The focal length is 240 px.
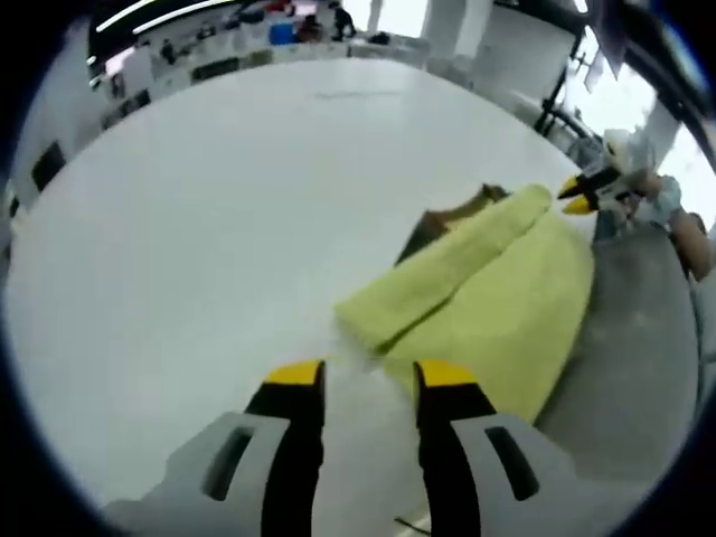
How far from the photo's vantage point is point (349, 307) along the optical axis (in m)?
0.158

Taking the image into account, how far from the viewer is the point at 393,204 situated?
0.780ft

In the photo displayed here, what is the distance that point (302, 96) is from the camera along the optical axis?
0.408 meters

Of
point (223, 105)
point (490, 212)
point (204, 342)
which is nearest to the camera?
point (204, 342)

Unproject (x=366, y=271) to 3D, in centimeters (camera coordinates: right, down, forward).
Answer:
(-0.1, 0.6, 18.9)

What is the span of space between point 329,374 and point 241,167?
251 mm

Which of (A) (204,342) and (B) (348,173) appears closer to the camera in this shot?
(A) (204,342)

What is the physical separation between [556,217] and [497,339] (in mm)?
272

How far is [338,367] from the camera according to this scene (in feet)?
0.474

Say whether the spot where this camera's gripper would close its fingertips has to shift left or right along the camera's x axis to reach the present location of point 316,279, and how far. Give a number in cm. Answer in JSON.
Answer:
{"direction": "left", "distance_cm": 3.6}

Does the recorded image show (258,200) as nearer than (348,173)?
Yes

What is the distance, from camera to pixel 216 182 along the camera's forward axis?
22.5cm

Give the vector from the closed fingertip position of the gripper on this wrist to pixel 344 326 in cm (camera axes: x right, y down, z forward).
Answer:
(-1.3, -0.7, 3.6)

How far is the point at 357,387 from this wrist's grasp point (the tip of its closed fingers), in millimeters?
33

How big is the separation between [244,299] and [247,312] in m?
0.011

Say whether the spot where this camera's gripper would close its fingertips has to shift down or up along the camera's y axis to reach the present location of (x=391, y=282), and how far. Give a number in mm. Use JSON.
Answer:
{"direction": "up", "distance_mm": 37}

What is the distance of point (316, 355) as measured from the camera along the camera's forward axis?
0.147 m

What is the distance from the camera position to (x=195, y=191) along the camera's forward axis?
0.213 meters

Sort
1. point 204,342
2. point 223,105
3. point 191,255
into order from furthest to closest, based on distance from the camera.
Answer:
point 223,105 → point 191,255 → point 204,342

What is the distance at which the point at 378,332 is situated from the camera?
153mm

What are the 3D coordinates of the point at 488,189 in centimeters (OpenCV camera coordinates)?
(16.1, -9.7, 27.6)

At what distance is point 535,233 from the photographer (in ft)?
0.811

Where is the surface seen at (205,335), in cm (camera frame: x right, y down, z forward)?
(-11.7, 5.2, 13.8)

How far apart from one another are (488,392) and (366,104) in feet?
1.650

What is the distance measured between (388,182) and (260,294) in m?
0.181

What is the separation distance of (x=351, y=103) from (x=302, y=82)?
0.232 m

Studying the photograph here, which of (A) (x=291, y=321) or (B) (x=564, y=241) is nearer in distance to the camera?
(A) (x=291, y=321)
